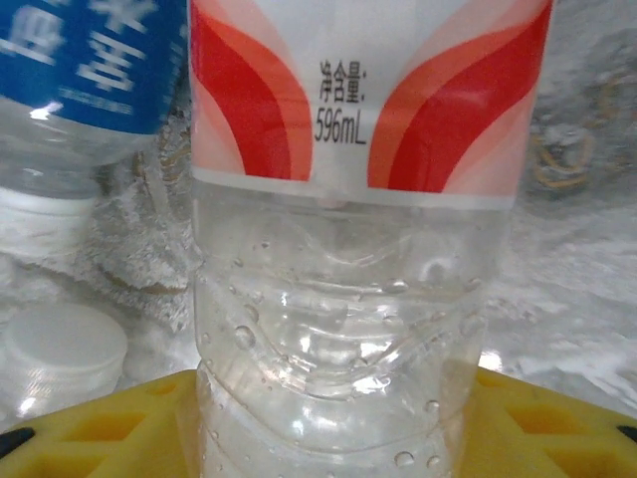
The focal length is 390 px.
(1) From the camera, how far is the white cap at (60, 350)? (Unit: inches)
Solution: 5.0 in
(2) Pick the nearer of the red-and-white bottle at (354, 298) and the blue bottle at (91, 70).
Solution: the red-and-white bottle
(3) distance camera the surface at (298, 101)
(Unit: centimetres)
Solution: 6.9 cm
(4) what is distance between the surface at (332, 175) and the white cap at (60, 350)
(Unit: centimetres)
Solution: 11.5 cm
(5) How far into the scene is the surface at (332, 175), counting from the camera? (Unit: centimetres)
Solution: 7.1 cm
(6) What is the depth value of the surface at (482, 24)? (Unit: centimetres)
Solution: 6.5 cm
